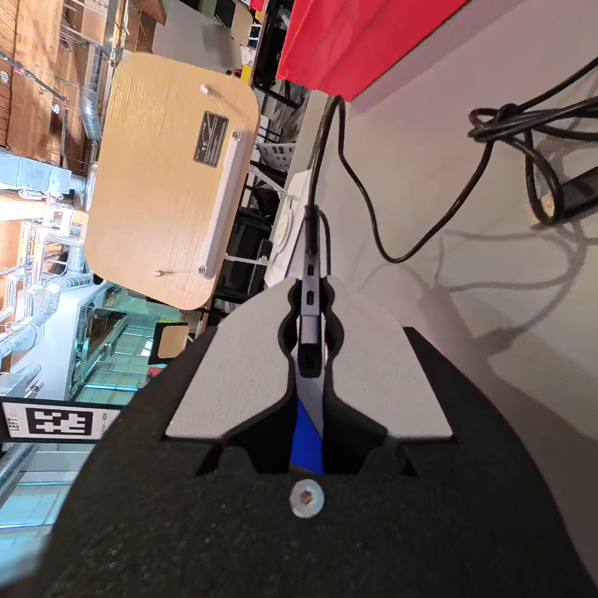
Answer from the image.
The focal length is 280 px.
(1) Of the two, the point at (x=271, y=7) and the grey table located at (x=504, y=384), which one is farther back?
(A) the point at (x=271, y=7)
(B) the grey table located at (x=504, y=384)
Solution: A
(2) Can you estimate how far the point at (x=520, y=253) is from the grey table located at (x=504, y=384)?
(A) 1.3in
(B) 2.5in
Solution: B
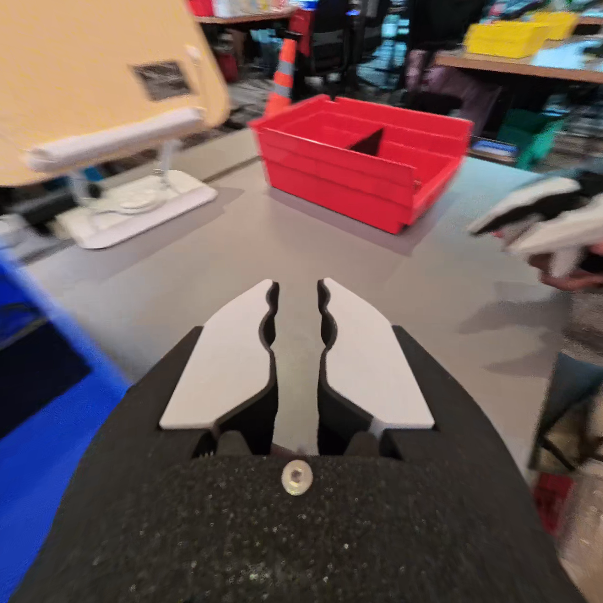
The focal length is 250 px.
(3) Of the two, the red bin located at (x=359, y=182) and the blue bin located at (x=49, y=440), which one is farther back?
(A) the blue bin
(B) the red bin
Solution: B
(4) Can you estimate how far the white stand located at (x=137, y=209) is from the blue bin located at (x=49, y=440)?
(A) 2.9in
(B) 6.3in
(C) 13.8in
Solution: C
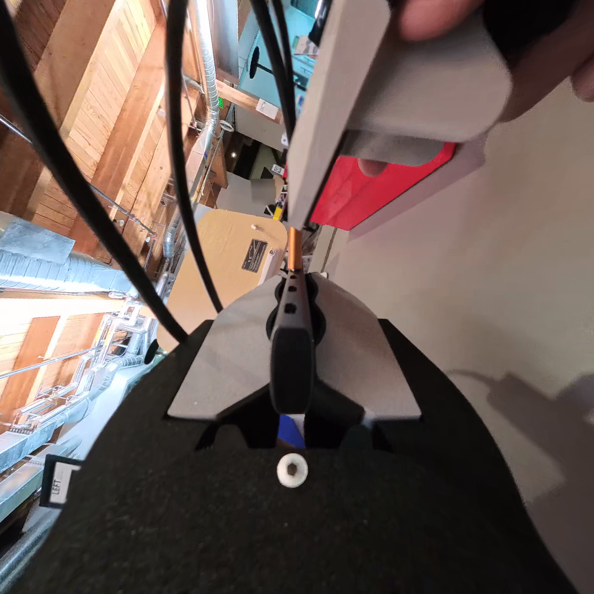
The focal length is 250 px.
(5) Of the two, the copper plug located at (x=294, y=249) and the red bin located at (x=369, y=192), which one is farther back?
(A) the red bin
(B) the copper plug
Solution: A
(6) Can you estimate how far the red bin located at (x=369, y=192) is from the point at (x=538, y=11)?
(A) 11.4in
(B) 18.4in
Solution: A
